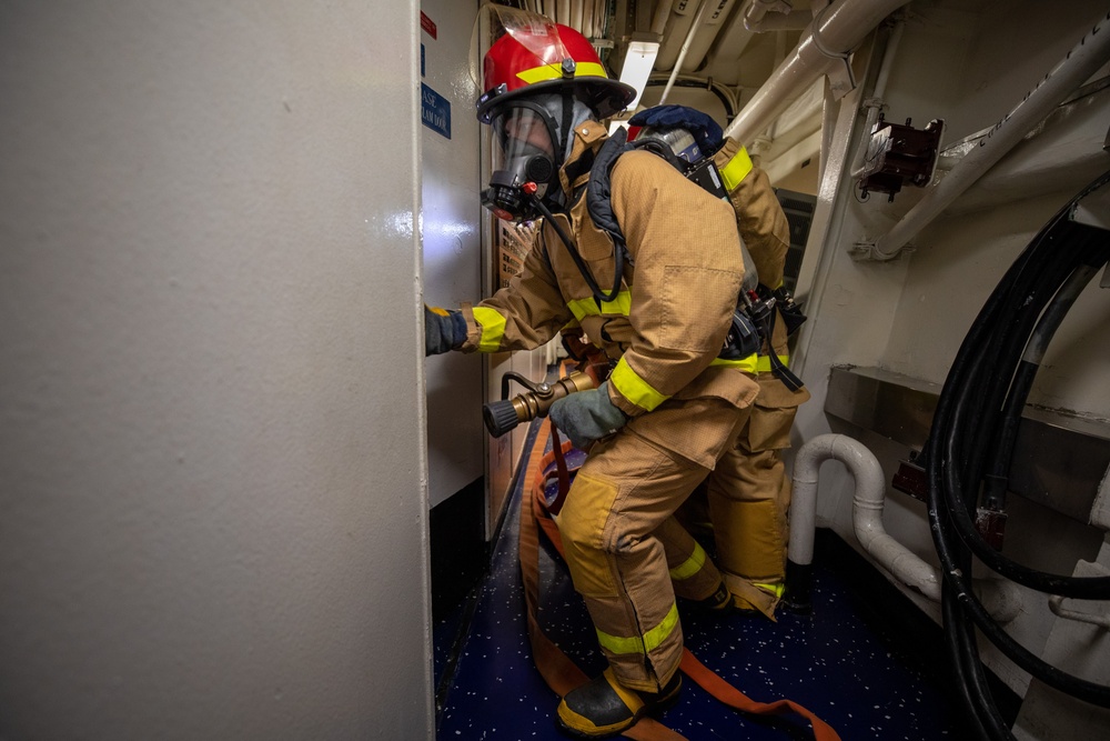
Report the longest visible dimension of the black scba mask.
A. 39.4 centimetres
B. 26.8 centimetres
B
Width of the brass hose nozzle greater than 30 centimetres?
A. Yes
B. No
B
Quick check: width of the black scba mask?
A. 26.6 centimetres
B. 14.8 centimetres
B
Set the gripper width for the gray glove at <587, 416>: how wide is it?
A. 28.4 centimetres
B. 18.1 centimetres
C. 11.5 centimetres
C
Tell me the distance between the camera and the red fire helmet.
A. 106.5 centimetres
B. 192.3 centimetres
A
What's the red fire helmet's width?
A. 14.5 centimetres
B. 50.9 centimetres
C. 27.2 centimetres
C
